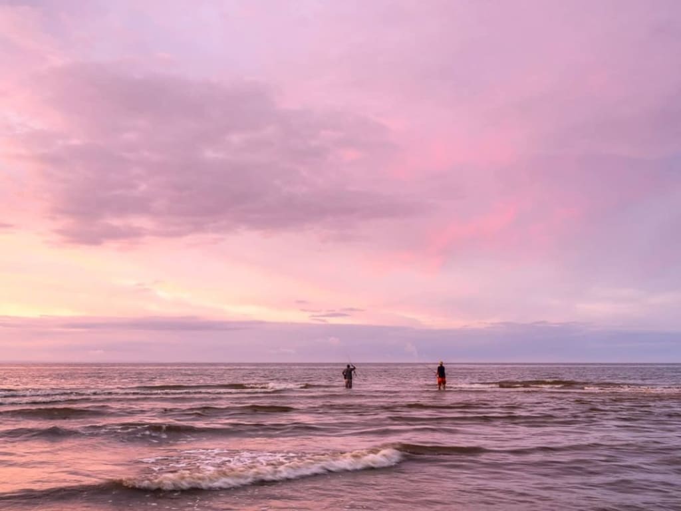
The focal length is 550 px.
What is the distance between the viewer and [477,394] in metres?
42.3

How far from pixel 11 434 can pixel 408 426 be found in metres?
14.5

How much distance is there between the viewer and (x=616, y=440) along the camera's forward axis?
1802 centimetres

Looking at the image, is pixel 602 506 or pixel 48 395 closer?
pixel 602 506

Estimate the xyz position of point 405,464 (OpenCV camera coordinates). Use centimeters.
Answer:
(165, 530, 1405)

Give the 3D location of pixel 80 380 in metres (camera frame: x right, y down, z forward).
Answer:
(-32.01, 15.33, 68.00)

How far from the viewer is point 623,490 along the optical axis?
36.7 ft

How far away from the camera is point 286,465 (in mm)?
13133

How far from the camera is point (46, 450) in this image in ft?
53.3

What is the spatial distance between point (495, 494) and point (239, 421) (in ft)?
51.0

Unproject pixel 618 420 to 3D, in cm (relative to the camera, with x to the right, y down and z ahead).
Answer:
(1212, 719, 2408)

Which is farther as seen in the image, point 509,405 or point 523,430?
point 509,405

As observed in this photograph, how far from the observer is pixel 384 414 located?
2661 cm

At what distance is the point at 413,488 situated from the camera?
11320 mm

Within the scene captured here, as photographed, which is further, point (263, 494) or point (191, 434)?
point (191, 434)

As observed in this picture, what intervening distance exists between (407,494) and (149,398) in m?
32.1

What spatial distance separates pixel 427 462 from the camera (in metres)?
14.4

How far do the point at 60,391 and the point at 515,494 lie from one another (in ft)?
144

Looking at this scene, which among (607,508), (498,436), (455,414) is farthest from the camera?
(455,414)

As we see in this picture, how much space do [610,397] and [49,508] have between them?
3824 centimetres

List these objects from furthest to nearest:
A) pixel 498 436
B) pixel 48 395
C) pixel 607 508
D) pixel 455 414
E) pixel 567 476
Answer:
pixel 48 395 > pixel 455 414 > pixel 498 436 > pixel 567 476 > pixel 607 508

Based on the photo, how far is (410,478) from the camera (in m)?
12.3

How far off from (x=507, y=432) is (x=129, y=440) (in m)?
13.3
